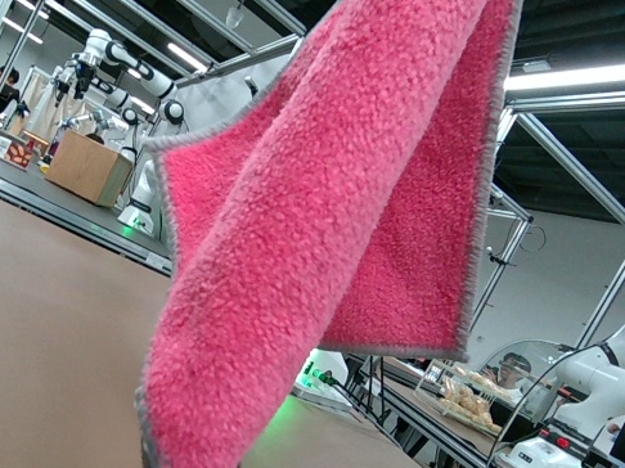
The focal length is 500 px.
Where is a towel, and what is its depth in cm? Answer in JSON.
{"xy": [328, 214], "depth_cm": 12.5}
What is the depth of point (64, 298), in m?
0.760
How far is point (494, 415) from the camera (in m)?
2.009
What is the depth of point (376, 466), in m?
0.752
